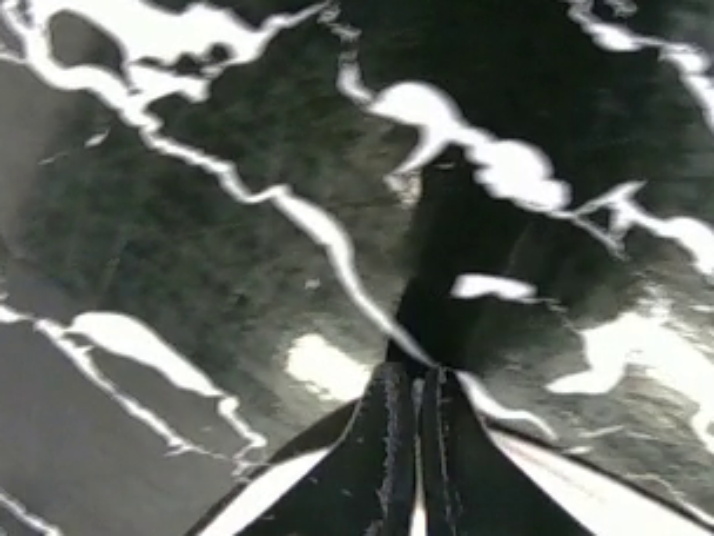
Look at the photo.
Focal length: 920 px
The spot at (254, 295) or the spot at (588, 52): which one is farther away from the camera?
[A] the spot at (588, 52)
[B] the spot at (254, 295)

B

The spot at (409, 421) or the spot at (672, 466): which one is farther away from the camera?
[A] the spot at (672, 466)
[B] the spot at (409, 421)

A

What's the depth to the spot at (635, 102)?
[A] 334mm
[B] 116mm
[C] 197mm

B

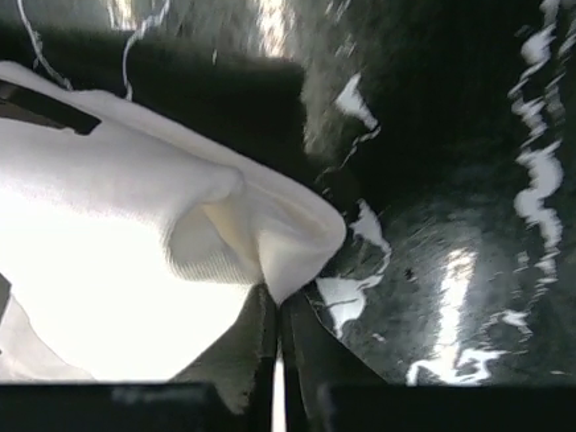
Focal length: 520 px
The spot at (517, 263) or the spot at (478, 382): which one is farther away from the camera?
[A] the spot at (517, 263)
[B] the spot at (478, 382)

B

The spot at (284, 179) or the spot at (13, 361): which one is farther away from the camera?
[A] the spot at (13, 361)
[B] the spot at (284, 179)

A

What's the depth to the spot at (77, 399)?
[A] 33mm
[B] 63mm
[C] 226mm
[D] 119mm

A

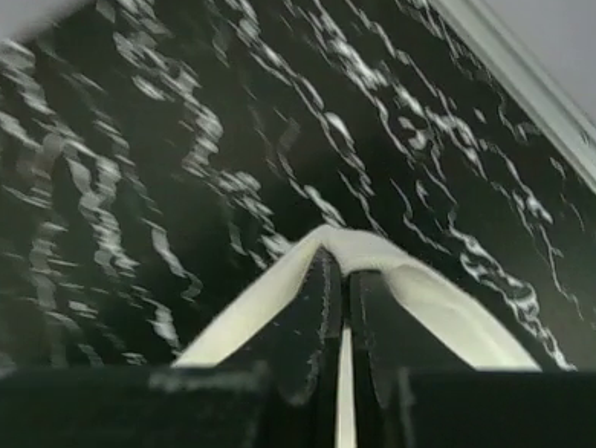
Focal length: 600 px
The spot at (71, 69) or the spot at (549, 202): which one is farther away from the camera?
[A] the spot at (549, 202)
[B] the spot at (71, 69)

B

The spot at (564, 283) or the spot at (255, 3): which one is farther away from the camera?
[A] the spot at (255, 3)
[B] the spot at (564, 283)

A

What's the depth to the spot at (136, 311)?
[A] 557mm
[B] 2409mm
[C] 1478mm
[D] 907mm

A

